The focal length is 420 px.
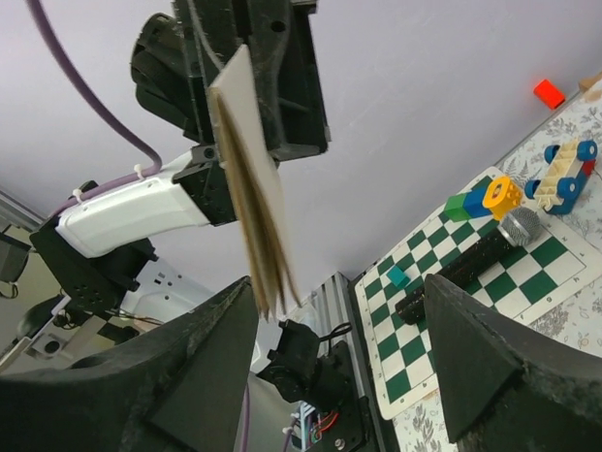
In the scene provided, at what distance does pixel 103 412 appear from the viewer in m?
0.057

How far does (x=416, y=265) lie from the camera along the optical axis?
2.271 ft

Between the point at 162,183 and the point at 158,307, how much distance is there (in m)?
0.193

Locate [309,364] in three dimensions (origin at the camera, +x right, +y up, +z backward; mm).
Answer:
(13, -187, -566)

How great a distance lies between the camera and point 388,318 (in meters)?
0.660

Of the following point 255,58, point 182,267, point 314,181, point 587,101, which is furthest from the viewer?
point 182,267

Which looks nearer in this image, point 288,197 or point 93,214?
point 93,214

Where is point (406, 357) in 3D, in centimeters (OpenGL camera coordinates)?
(14.8, -18.4, -57.1)

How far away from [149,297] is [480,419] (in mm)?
479

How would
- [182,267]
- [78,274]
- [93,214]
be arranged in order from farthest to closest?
[182,267] → [78,274] → [93,214]

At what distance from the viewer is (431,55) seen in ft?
2.315

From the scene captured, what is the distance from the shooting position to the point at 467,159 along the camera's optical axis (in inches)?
31.18

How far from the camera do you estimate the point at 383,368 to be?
0.592 meters

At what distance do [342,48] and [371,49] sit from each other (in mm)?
50

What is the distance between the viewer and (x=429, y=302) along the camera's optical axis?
136 millimetres

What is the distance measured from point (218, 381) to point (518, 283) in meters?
0.496

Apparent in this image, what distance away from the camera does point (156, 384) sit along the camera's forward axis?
0.072 meters

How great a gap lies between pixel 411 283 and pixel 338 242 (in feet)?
0.746

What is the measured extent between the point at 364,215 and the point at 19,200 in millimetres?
628

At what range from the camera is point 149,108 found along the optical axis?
1.128ft

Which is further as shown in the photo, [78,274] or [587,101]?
[587,101]

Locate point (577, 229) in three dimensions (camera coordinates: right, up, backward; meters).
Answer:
(0.343, -0.004, -0.486)

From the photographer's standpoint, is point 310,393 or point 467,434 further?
point 310,393
